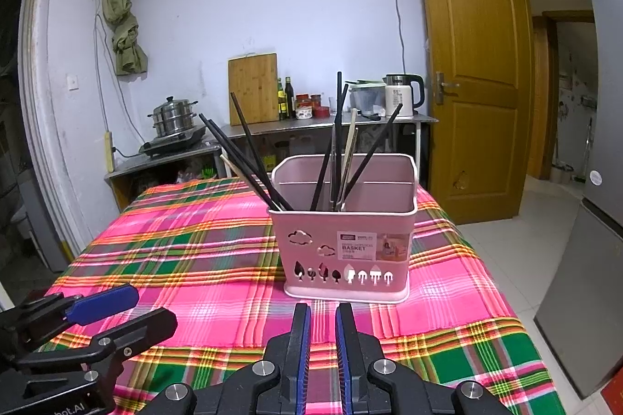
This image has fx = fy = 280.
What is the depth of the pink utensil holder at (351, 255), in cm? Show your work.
Real size ≈ 13.7 cm
Opposite edges: (274, 228), (413, 228)
Apparent size = 413 − 274 = 139 px
Depth = focal length × real size / apparent size = 280 × 13.7 / 139 = 27.6 cm
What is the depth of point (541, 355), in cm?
84.5
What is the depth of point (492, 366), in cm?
20.8
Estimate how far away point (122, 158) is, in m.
1.374
